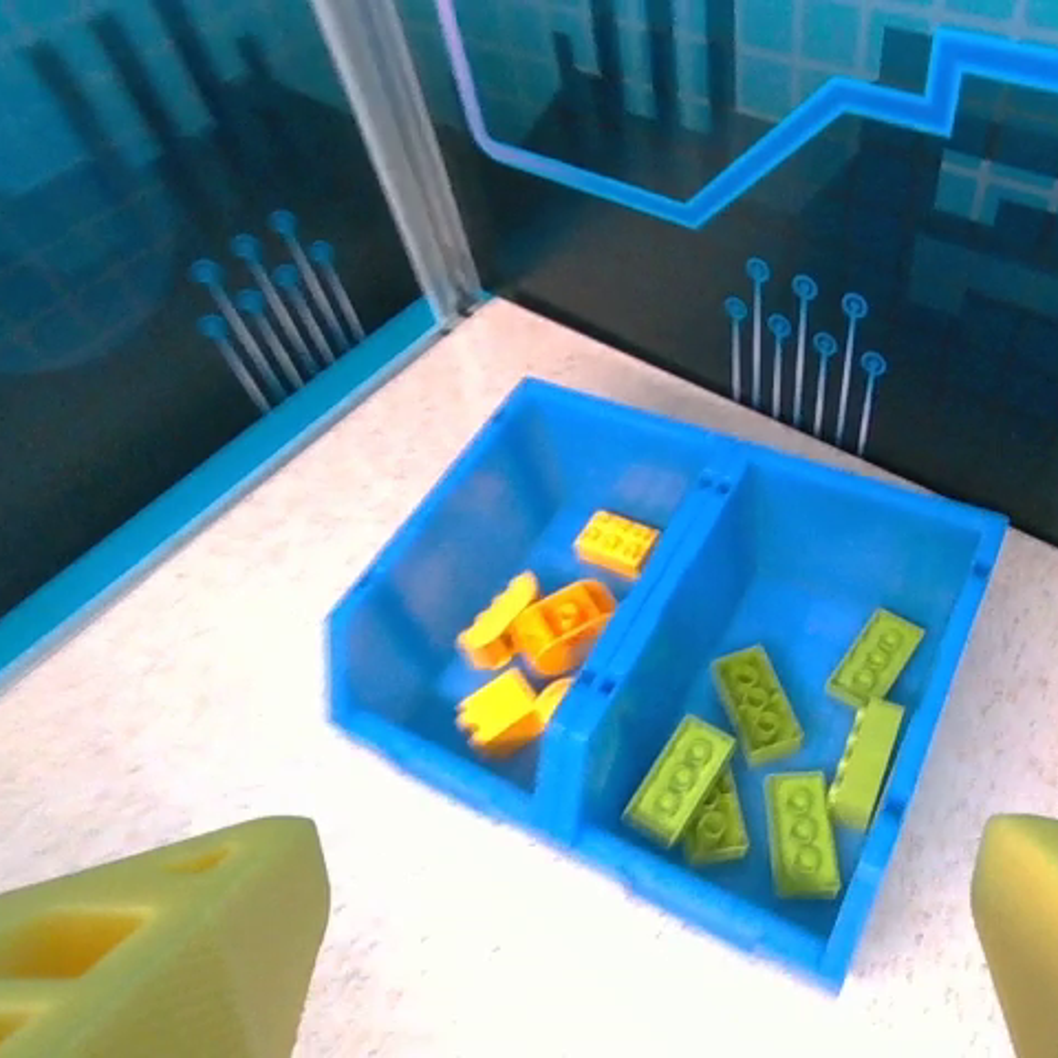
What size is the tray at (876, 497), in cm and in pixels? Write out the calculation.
Physical size ≈ 30.6 cm
Opposite edges: (374, 561), (926, 759)
Size in the image = √((926 - 374)² + (759 - 561)²) = 586 px
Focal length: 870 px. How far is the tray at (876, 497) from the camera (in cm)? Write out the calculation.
Distance = focal length · physical size / size in the image = 870 · 30.6 / 586 = 45.4 cm
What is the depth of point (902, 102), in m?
0.442
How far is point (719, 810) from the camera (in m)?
0.467
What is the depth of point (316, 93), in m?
0.662
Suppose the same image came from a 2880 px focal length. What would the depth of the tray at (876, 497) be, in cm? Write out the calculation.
Distance = focal length · physical size / size in the image = 2880 · 30.6 / 586 = 150.4 cm
